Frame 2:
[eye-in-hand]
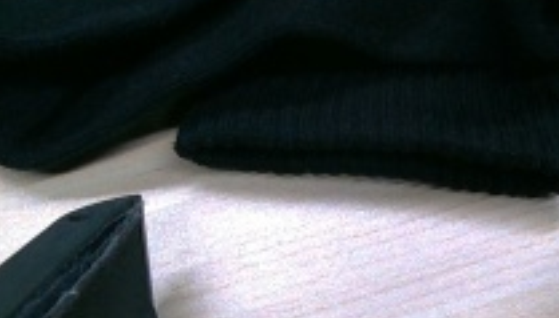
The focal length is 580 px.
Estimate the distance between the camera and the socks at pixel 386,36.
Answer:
11.8 cm
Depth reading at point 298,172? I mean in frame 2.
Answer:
11.5 cm
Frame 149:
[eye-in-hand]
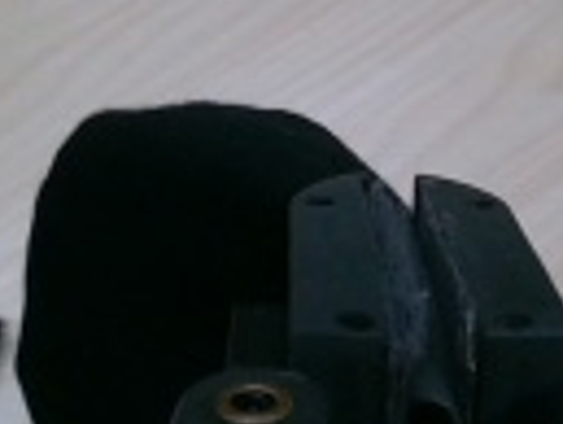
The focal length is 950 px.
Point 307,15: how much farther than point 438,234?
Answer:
28.1 cm
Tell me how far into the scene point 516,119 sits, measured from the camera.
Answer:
36.2 cm
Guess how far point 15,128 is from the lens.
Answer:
34.7 cm
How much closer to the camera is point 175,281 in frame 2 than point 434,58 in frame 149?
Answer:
26.9 cm
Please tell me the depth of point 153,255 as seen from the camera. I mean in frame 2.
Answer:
11.0 cm
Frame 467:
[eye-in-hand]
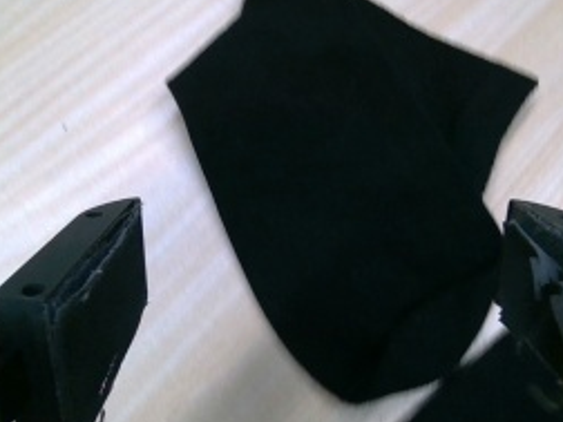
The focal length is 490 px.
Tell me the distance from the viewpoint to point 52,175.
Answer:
17.4 cm
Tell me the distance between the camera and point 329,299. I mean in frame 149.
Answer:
8.7 cm
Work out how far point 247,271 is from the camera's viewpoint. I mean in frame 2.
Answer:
10.7 cm
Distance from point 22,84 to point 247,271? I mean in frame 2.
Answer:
6.1 cm
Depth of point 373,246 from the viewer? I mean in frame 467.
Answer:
16.8 cm
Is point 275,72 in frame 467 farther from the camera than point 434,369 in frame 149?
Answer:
Yes
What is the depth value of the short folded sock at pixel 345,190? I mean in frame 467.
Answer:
17.5 cm
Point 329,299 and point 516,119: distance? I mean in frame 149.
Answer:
29.1 cm
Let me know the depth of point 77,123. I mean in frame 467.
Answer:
18.2 cm
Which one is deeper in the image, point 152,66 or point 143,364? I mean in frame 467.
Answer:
Point 152,66
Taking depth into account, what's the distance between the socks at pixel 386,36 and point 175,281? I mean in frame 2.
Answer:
6.3 cm
